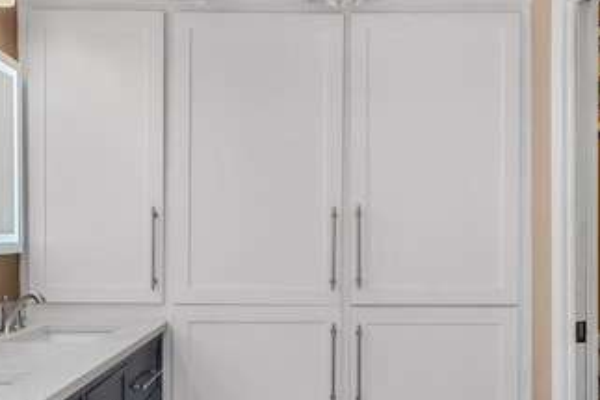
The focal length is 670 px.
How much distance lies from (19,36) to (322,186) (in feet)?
4.51

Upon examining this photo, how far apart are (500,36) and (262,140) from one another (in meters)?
1.06

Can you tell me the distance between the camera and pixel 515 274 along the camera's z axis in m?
2.72

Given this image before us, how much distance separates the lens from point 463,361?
106 inches

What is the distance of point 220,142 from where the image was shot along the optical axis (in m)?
2.76

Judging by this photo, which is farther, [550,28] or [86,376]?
[550,28]

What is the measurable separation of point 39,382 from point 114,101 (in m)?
1.50

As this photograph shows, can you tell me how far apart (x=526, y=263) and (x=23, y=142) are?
2.10 metres

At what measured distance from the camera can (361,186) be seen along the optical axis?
108 inches

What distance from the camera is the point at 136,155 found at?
9.01ft

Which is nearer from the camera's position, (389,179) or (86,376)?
(86,376)

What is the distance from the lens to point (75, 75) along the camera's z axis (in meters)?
2.77

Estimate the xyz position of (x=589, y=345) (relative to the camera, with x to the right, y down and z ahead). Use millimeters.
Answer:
(1057, 530, 2411)

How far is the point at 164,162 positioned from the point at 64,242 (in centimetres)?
52

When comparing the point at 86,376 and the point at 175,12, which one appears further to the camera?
the point at 175,12

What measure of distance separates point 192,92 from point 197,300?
850 mm

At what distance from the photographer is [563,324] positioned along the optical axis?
2.42 meters

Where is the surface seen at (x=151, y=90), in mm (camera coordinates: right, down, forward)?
(-604, -441, 2760)

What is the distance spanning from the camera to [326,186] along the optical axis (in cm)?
274

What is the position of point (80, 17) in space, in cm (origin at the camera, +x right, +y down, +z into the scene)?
(-89, -74, 278)

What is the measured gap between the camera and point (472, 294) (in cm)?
271
